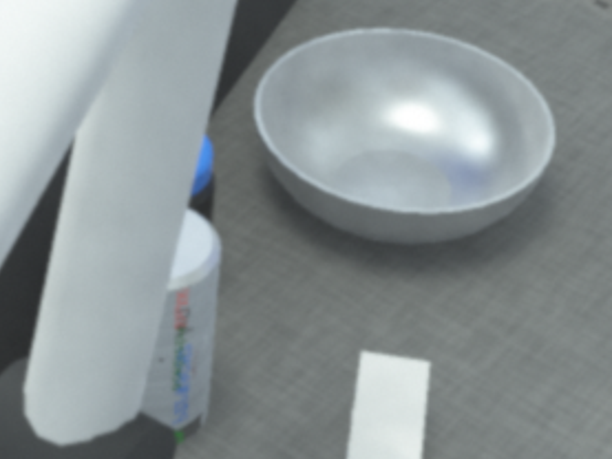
From the lens, the bowl at (403, 133) is about 1125 mm away.
Going straight from the block at (385, 440) to the bowl at (403, 133) covers 292 mm.
The camera is separated from the block at (385, 440) by 886 mm.
In terms of distance to the camera, between the spot at (67, 433) and the spot at (354, 418) the larger belongs to the spot at (354, 418).
The spot at (290, 186) appears at a camera distance of 1017 mm.
Looking through the camera, the spot at (65, 140) is about 453 mm away.
